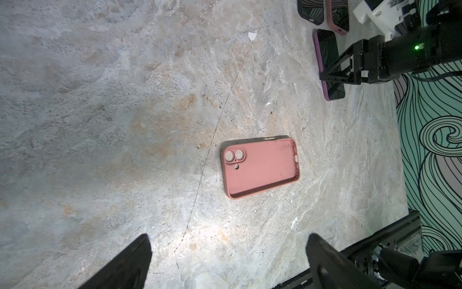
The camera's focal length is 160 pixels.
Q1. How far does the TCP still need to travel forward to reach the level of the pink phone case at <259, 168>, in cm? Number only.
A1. 16.2

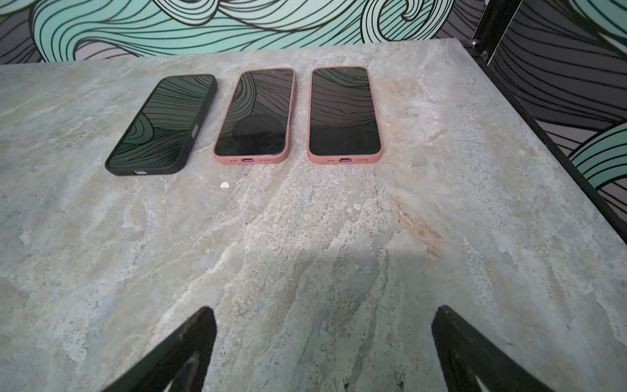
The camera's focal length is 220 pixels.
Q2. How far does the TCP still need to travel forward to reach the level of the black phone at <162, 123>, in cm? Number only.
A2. 18.8

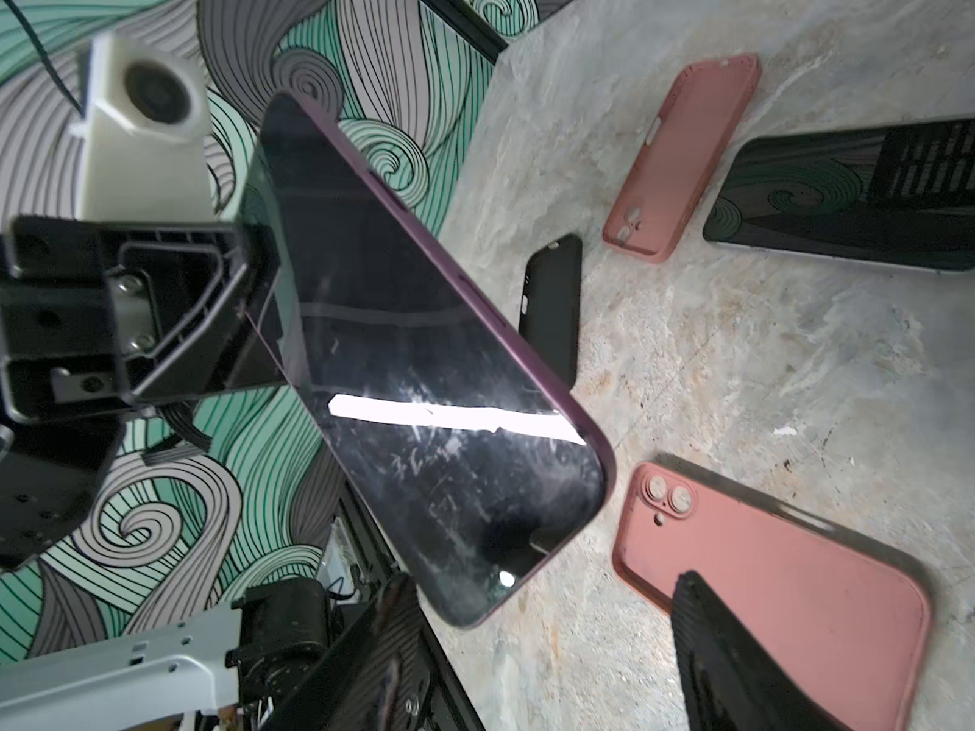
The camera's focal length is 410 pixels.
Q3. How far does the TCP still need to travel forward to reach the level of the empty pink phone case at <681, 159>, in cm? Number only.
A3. 29.3

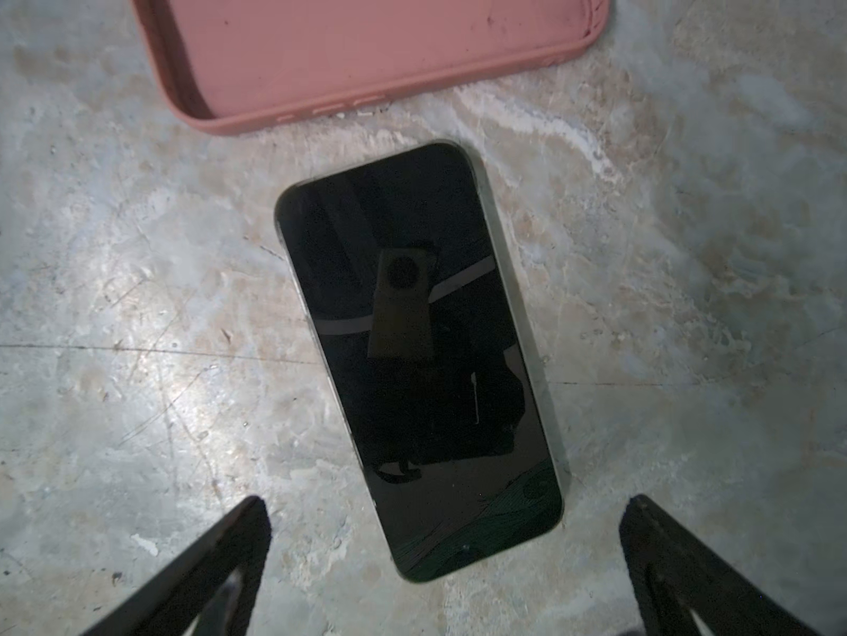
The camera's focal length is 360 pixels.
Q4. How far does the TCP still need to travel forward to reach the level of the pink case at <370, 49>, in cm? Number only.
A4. 8.4

